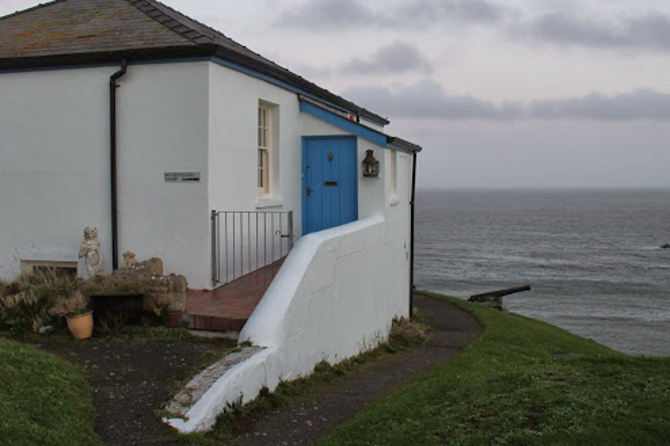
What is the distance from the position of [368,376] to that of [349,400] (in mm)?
1786

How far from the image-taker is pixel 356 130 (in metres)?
13.4

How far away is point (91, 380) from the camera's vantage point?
691 cm

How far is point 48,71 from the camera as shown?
35.5 feet

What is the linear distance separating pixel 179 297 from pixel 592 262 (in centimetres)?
5922

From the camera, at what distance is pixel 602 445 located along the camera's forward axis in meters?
5.09

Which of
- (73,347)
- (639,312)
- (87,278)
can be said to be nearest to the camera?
(73,347)

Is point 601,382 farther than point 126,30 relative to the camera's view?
No

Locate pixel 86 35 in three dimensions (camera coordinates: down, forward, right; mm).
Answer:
(-3055, 11235, -4062)

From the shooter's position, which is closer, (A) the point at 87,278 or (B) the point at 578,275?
(A) the point at 87,278

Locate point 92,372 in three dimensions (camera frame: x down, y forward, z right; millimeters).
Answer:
(1537, 7156, -2495)

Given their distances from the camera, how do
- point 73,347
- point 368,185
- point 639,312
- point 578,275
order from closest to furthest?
1. point 73,347
2. point 368,185
3. point 639,312
4. point 578,275

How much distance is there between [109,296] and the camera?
8.64 meters

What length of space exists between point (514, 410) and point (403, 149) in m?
9.16

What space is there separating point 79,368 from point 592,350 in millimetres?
13836

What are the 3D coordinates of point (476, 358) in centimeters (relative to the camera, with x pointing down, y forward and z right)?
(228, 1195, 238)

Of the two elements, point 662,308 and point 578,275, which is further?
point 578,275

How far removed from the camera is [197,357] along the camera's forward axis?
7.62 metres

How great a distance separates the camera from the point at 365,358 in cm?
1088

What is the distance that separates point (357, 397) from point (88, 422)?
3.12 meters

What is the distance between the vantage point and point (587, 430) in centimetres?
539

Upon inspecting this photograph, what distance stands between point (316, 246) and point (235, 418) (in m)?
3.08

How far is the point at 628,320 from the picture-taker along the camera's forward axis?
37.5 metres
